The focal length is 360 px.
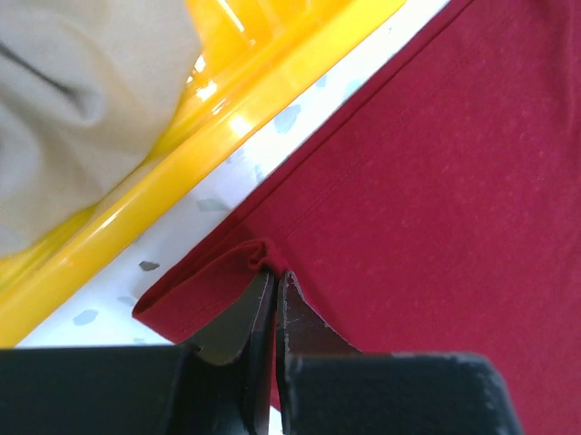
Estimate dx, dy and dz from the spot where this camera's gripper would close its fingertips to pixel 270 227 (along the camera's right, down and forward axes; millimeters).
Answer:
(-5, -21, 34)

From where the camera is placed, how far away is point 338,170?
18.5 cm

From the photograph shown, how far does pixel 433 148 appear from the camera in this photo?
7.83 inches

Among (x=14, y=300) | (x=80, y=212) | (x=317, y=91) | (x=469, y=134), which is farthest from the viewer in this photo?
(x=469, y=134)

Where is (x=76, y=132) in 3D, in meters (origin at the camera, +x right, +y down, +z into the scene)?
(-0.079, -0.032, 0.126)

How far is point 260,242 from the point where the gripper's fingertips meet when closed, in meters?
0.03

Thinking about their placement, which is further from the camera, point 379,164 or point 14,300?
point 379,164

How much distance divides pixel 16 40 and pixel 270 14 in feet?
0.31

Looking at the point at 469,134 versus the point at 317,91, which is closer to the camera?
the point at 317,91

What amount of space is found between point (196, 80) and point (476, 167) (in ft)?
0.54

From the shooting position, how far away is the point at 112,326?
0.567 ft

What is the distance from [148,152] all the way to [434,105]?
0.15 metres

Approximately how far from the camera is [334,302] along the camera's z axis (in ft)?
0.68

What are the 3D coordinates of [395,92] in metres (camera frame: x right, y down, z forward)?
(0.051, -0.066, 0.183)

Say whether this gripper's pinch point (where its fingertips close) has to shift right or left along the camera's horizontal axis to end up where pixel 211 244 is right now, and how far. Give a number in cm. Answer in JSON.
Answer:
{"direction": "left", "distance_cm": 3.4}

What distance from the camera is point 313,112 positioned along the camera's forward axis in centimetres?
17.4

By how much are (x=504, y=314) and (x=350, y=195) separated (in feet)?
0.52

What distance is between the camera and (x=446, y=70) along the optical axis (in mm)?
189

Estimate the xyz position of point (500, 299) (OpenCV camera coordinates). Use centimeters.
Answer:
(14.4, 5.6, 24.7)

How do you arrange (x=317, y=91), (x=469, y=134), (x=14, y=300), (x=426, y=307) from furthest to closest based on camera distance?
(x=426, y=307)
(x=469, y=134)
(x=317, y=91)
(x=14, y=300)

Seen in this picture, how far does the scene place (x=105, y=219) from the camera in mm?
101

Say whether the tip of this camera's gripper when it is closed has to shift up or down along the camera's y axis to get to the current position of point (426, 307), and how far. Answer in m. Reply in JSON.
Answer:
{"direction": "down", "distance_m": 0.032}

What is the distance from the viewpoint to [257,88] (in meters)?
0.10

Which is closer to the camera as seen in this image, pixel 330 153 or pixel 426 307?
pixel 330 153

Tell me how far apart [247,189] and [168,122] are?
1.89 inches

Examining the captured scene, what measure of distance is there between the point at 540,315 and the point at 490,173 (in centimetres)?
13.1

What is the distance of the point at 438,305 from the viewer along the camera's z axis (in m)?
0.23
